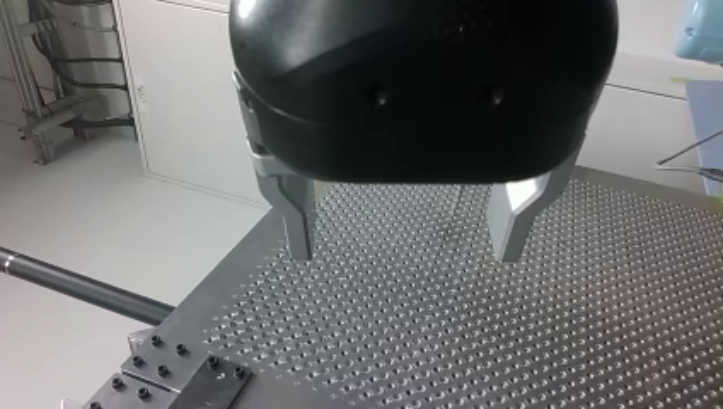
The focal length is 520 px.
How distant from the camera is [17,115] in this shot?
2.420 meters

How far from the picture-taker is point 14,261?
26.51 inches

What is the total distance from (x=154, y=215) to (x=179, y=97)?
1.564 ft

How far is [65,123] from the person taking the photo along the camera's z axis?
95.23 inches

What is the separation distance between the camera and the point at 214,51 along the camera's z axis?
5.915 feet

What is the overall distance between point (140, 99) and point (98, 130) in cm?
72.1

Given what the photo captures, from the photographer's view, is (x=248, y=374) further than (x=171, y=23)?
No

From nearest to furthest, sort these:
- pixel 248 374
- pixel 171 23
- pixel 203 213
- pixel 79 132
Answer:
pixel 248 374 < pixel 171 23 < pixel 203 213 < pixel 79 132

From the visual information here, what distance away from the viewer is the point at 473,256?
2.395 feet

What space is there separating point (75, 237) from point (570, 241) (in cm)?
178.9

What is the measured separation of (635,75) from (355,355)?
1305mm

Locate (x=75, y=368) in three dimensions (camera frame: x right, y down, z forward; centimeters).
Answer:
(-88.7, 45.2, 158.3)

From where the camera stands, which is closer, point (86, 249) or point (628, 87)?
point (628, 87)

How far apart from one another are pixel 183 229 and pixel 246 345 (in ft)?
5.144

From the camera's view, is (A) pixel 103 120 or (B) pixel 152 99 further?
(A) pixel 103 120

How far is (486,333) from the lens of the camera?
61.0 centimetres

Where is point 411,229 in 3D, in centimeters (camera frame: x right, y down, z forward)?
(6.6, 1.3, 77.1)

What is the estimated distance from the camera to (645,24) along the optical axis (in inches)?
55.04

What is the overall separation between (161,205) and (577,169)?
1692 millimetres

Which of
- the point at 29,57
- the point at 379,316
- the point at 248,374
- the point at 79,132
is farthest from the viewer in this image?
the point at 79,132

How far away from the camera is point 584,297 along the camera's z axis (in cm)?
68.1

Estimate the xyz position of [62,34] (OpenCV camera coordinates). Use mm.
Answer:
(-1329, -810, 2261)

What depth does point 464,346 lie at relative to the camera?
0.590 m
